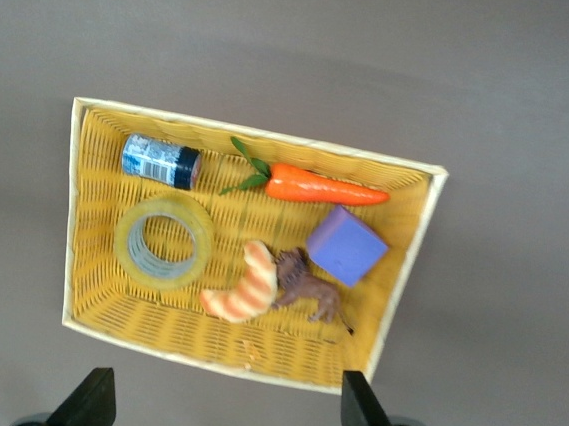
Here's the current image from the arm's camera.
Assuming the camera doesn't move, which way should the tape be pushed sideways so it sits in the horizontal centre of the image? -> right
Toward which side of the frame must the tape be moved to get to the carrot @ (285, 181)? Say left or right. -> right
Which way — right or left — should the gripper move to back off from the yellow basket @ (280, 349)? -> left
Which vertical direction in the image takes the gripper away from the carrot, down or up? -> down
